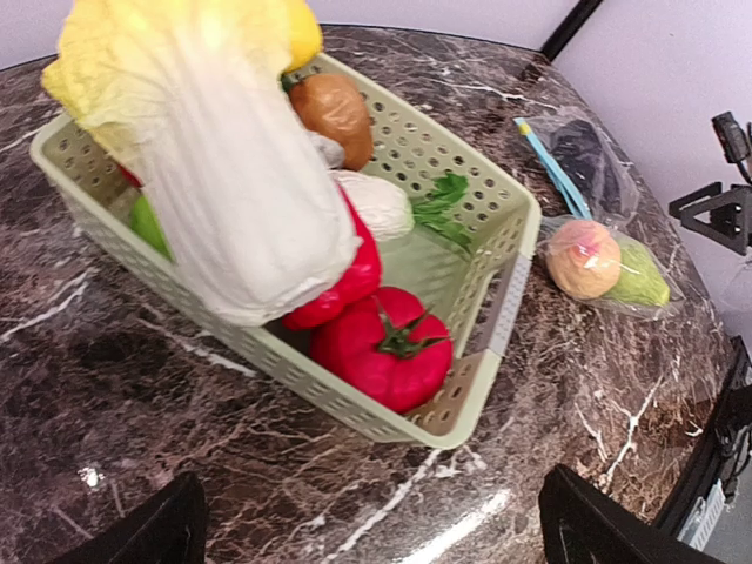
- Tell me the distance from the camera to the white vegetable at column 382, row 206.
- ~27.3 cm
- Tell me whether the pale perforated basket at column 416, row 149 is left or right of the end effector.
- Right
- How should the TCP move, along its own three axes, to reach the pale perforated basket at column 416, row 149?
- Right by 3.6 cm; up by 6.0 cm; forward by 26.1 cm
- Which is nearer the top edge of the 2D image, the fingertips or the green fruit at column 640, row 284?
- The green fruit at column 640, row 284
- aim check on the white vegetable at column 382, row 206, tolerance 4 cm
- Yes
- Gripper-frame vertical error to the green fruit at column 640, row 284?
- Down by 5.2 cm
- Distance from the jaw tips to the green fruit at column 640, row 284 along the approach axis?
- ~25.1 cm
